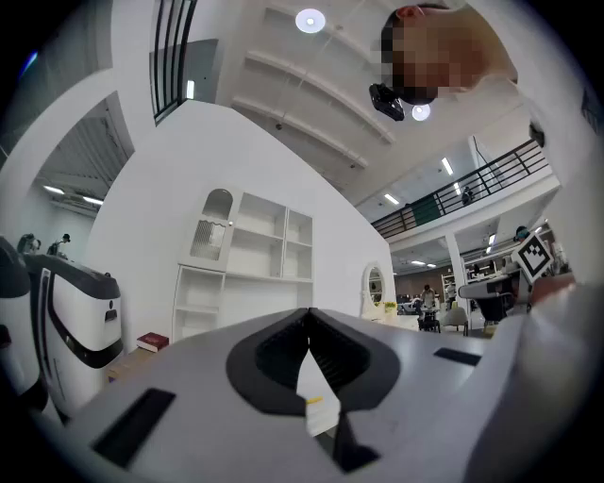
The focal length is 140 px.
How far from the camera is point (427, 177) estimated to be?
435.3 centimetres

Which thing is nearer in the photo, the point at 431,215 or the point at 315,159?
the point at 431,215

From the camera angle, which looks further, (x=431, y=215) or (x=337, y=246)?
(x=431, y=215)

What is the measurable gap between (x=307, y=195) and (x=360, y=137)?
4630 millimetres

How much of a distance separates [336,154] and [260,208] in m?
5.178

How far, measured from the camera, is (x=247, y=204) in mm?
1211

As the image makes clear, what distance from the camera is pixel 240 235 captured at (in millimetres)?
1070

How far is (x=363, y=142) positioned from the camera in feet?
15.125

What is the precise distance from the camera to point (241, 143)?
152.4cm

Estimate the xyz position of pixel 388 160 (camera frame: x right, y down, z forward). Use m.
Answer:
(3.248, -3.109, 4.707)

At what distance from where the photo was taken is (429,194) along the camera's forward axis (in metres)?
3.352

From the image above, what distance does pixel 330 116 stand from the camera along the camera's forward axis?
150.34 inches

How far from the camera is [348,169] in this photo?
5709 mm

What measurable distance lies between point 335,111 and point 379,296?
17.511 feet

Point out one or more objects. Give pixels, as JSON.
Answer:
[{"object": "small yellow fleck", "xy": [312, 400]}]

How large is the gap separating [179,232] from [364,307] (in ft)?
7.021

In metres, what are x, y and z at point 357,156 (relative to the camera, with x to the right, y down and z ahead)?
(2.119, -3.441, 5.158)

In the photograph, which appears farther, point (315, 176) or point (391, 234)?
point (391, 234)
